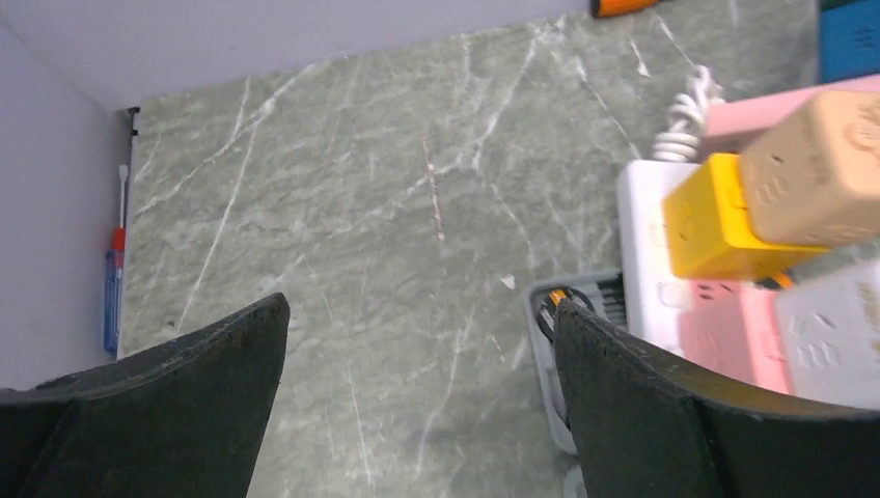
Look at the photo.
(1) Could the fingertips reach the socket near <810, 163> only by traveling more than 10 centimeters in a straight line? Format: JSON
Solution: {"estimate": true}
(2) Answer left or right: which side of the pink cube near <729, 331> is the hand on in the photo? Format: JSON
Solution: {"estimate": "left"}
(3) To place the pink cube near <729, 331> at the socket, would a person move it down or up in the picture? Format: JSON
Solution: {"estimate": "up"}
